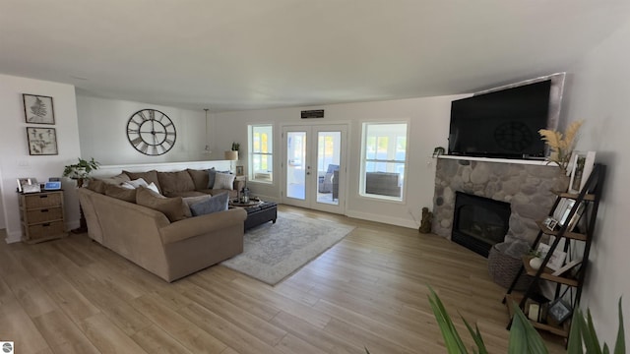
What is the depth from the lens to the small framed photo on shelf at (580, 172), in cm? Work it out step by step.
Edges: (588, 151), (571, 192)
Actual size across the view: about 35.1 cm
Apparent size = sqrt((588 - 571)^2 + (192 - 151)^2) = 44 px
Focal length: about 270 px
Depth = focal length * actual size / apparent size = 270 * 35.1 / 44 = 215.4 cm
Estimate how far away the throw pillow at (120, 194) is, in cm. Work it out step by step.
Edges: (104, 189), (135, 196)
Actual size across the view: about 38.6 cm
Apparent size = sqrt((135 - 104)^2 + (196 - 189)^2) = 32 px
Depth = focal length * actual size / apparent size = 270 * 38.6 / 32 = 325.7 cm
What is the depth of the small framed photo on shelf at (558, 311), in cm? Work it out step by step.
Edges: (568, 302), (551, 319)
Actual size across the view: about 19.3 cm
Apparent size = sqrt((568 - 551)^2 + (319 - 302)^2) = 24 px
Depth = focal length * actual size / apparent size = 270 * 19.3 / 24 = 217.1 cm
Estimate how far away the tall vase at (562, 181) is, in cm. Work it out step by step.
Edges: (561, 171), (561, 192)
Actual size across the view: about 17.5 cm
Apparent size = 192 - 171 = 21 px
Depth = focal length * actual size / apparent size = 270 * 17.5 / 21 = 225.0 cm
